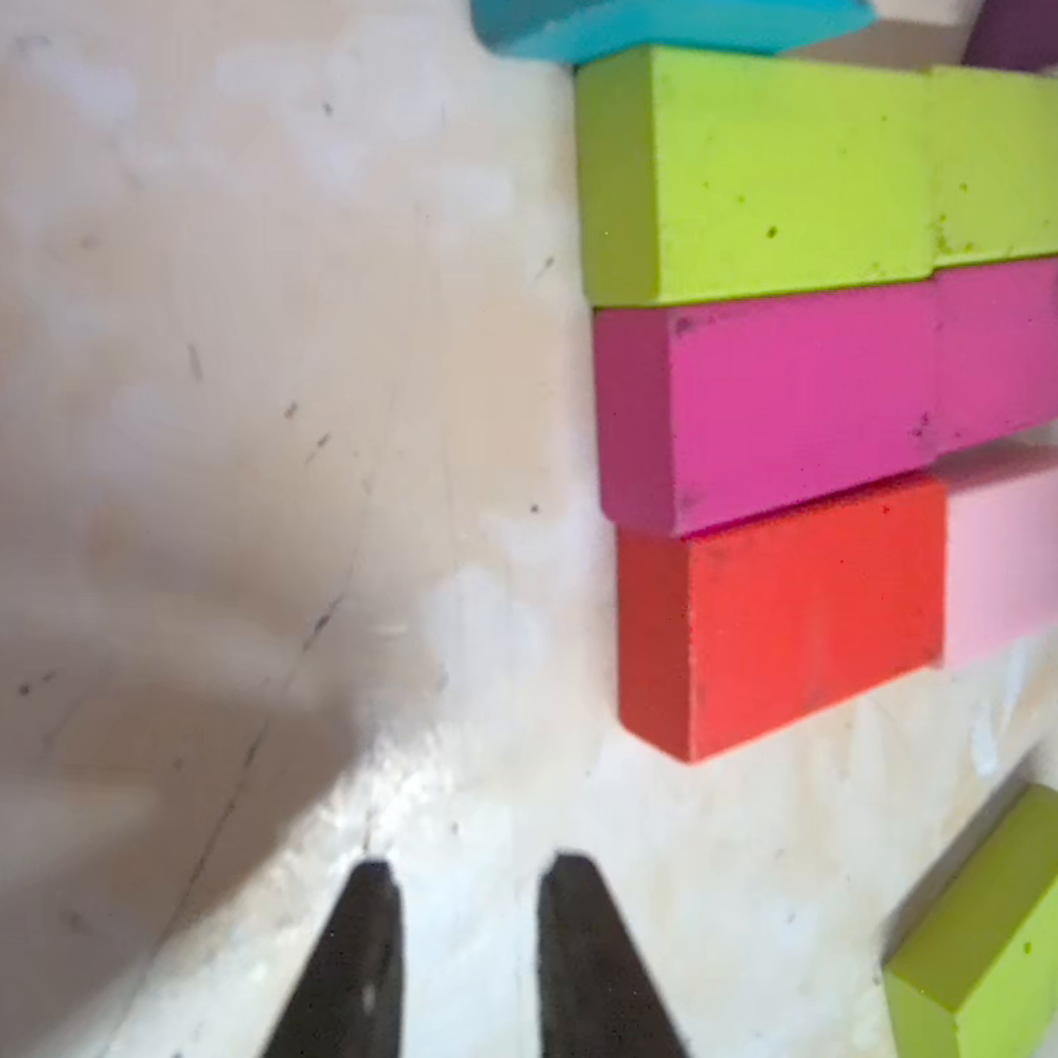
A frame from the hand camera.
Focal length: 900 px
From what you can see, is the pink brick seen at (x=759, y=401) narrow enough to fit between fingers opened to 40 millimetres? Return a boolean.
true

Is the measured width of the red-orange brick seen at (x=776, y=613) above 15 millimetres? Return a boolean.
true

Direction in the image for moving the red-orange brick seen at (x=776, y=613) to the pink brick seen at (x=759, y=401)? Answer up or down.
up

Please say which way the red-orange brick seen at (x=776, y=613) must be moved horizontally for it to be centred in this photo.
left

